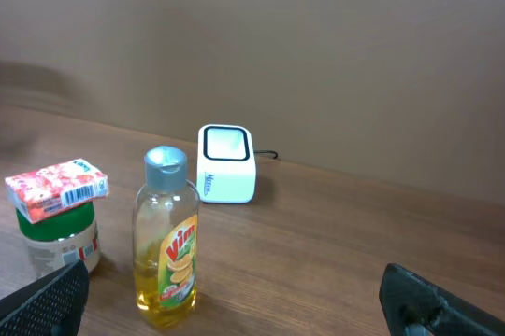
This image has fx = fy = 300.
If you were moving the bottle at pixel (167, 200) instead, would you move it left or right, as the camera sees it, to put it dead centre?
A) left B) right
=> B) right
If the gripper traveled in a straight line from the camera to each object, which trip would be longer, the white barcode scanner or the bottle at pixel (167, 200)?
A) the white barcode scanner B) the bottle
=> A) the white barcode scanner
